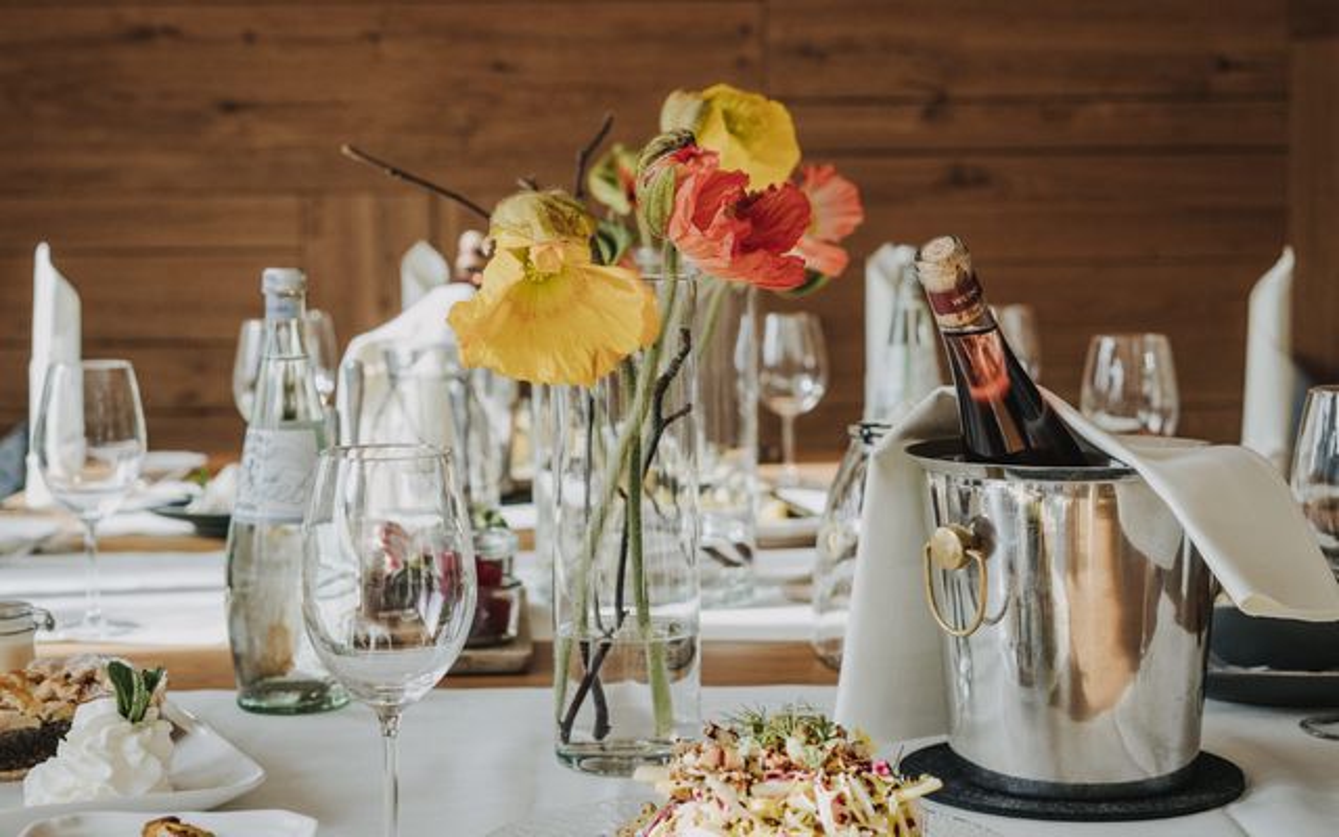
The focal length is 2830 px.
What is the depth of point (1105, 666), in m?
1.585
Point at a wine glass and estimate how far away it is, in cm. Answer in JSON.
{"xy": [386, 580], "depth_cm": 147.5}
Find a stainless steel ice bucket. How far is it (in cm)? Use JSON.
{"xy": [1063, 626], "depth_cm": 158.3}
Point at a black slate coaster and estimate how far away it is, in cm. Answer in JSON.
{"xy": [1162, 806], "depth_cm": 158.3}
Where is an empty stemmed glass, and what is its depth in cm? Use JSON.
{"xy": [91, 457], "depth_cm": 210.2}
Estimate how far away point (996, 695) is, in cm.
160.8
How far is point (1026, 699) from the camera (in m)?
1.595
